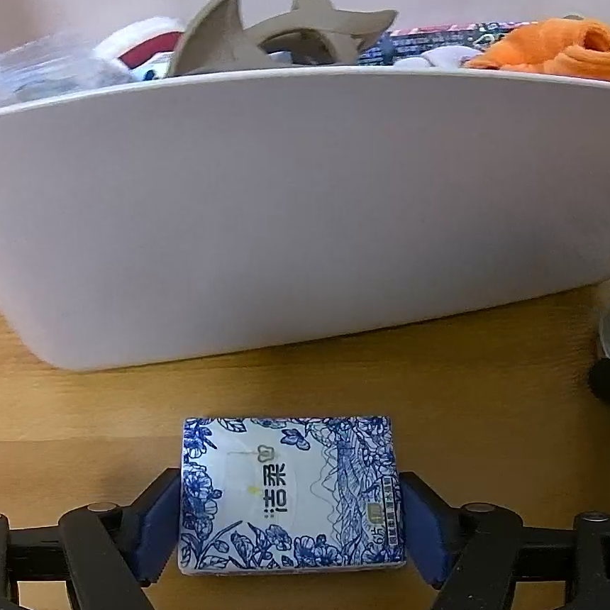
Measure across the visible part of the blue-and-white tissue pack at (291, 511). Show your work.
Actual size ≈ 4.1 cm
Edge pixels: (291, 418), (291, 573)
Size in pixels = 573 - 418 = 155 px
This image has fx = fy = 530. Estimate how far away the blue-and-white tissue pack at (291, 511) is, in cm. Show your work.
Depth = focal length * actual size / size in pixels = 530 * 4.1 / 155 = 14.0 cm
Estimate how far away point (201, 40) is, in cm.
13.0
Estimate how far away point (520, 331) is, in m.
0.200
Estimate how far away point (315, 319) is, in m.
0.165
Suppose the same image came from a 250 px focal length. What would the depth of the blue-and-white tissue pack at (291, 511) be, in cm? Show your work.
Depth = focal length * actual size / size in pixels = 250 * 4.1 / 155 = 6.6 cm
